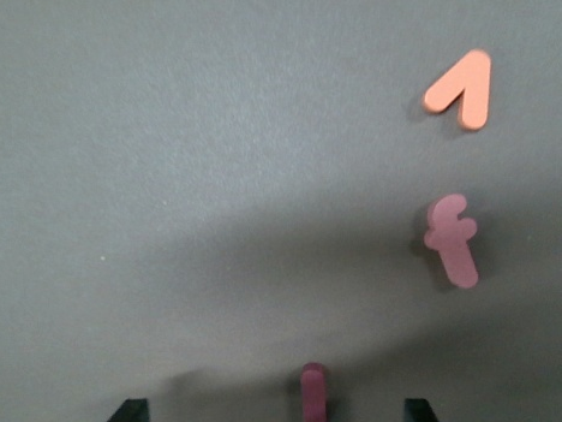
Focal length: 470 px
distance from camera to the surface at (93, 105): 171 mm
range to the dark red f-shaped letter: 158 mm
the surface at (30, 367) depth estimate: 179 mm
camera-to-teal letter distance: not found
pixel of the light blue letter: can't see any light blue letter
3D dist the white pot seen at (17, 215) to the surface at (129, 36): not visible
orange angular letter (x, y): (460, 87)
